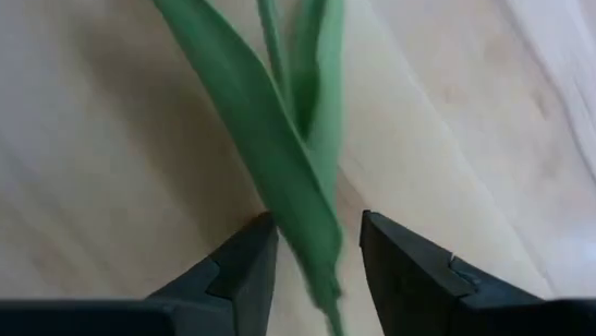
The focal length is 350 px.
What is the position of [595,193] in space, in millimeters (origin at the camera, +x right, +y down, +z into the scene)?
(146, 13, 177)

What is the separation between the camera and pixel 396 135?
12.6 centimetres

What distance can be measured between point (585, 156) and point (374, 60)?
0.126 m

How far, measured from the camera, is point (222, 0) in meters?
0.097

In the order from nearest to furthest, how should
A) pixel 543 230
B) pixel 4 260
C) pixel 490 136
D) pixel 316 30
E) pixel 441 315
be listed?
pixel 441 315
pixel 4 260
pixel 316 30
pixel 490 136
pixel 543 230

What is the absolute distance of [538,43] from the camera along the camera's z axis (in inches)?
5.79

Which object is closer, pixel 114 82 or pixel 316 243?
pixel 114 82

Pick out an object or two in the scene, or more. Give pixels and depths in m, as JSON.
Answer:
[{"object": "long leaf", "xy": [306, 210], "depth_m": 0.114}]

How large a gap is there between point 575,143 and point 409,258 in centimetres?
14.3

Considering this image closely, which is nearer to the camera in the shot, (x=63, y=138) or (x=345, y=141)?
(x=63, y=138)

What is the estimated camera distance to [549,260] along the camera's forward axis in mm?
170

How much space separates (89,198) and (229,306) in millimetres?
59

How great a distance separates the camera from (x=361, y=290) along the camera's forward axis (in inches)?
5.10

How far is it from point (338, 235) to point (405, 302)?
0.156 ft

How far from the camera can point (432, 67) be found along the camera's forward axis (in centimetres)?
12.8

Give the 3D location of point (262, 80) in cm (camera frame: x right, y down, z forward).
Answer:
(-1.1, -2.6, 10.3)

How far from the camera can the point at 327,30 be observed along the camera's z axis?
10.8cm

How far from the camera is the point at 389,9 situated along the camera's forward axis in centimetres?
11.8
